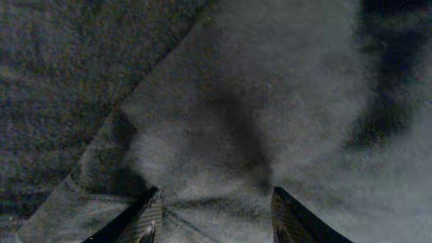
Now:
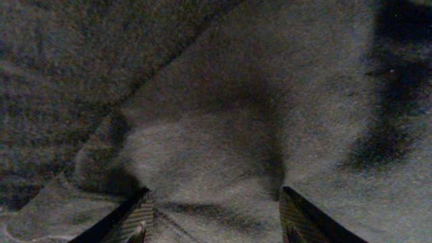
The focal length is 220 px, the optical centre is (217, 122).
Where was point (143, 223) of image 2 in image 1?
on the gripper
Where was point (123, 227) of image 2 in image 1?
on the gripper
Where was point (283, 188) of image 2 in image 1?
on the gripper
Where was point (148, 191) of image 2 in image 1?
on the gripper
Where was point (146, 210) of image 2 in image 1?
on the gripper
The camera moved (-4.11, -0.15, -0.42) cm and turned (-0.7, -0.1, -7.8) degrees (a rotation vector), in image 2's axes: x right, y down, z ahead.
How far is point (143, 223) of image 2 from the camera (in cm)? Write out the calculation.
Match in image 1: it moves with the camera, so can't triangulate
Depth ≈ 8.6 cm
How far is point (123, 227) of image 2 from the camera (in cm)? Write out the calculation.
Match in image 1: it moves with the camera, so can't triangulate
Depth ≈ 6.8 cm
